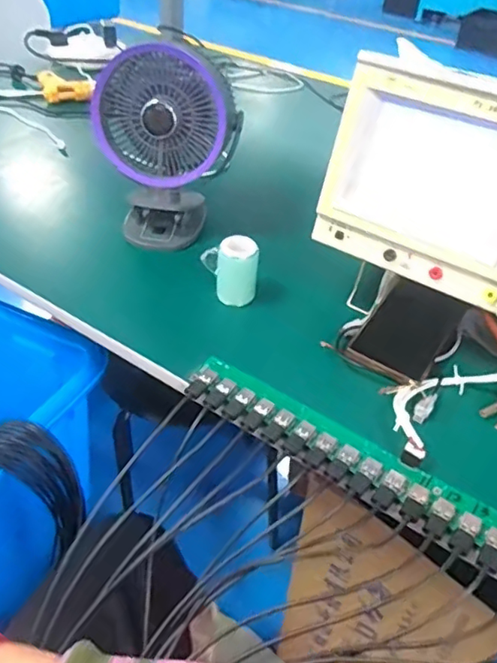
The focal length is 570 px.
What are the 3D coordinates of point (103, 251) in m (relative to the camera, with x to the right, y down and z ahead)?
(-0.352, -0.196, 1.392)

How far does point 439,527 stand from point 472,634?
68mm

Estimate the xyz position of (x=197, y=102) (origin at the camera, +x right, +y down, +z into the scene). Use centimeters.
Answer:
(-5.7, -25.2, 62.3)

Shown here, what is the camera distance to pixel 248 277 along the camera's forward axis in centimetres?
58.1

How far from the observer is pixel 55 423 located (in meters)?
0.732

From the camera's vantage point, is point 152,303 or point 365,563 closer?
point 365,563

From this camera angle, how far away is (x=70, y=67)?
1186 millimetres

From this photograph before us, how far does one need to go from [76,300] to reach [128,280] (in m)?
0.139

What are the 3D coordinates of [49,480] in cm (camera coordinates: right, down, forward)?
(-24.0, 17.8, 69.7)

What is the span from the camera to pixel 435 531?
40.9 centimetres

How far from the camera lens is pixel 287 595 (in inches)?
15.40

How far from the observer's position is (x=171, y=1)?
1.271 m

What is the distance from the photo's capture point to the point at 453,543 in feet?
1.326

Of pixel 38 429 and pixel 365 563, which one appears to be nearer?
pixel 365 563

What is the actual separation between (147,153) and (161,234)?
96 mm

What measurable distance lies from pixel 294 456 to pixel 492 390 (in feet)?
0.666

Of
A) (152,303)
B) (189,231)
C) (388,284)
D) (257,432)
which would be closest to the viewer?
(257,432)

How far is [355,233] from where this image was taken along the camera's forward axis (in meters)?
0.530

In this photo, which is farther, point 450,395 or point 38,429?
point 38,429

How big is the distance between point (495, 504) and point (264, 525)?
180 mm

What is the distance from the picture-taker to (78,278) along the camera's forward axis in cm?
142.3

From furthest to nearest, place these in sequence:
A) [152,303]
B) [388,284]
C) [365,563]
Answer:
1. [152,303]
2. [388,284]
3. [365,563]

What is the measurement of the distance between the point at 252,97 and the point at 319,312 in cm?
76.7
